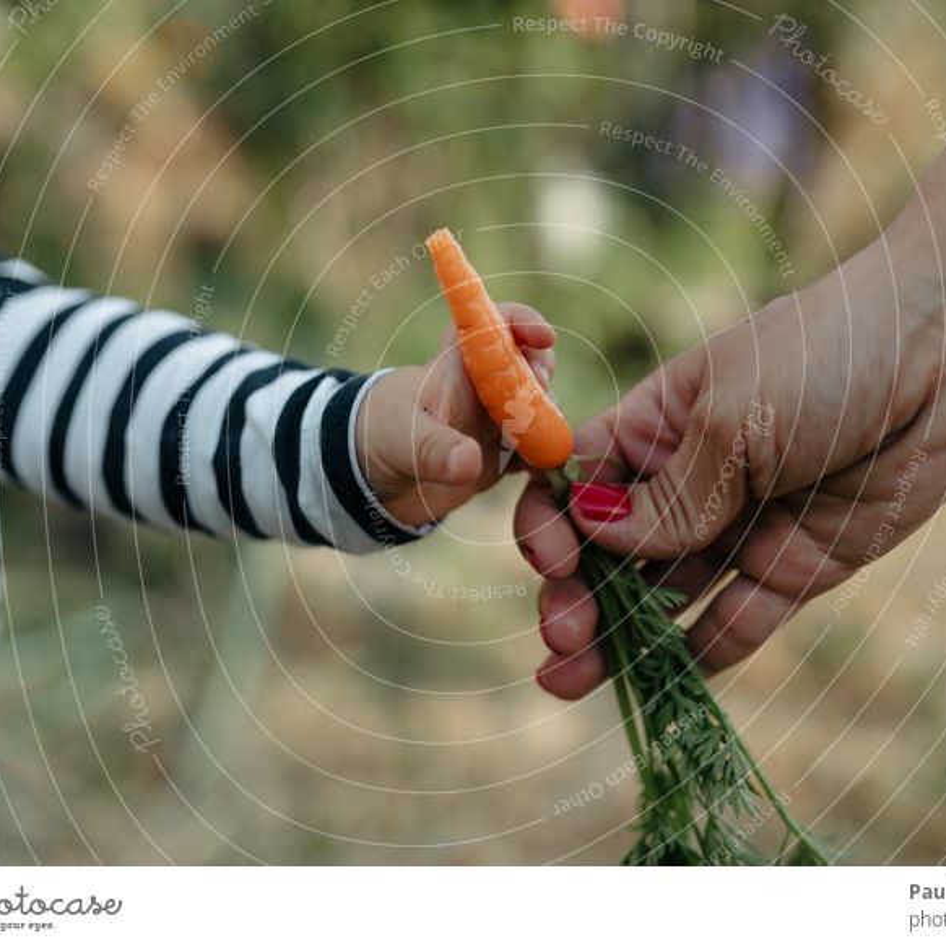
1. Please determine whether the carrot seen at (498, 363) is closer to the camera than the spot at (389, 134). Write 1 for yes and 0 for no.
1
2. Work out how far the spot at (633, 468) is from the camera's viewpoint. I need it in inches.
22.9 inches.
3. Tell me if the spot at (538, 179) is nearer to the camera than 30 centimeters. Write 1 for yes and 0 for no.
0
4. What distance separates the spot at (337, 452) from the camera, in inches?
20.2 inches.
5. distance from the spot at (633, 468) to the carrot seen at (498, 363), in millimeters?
89 millimeters.
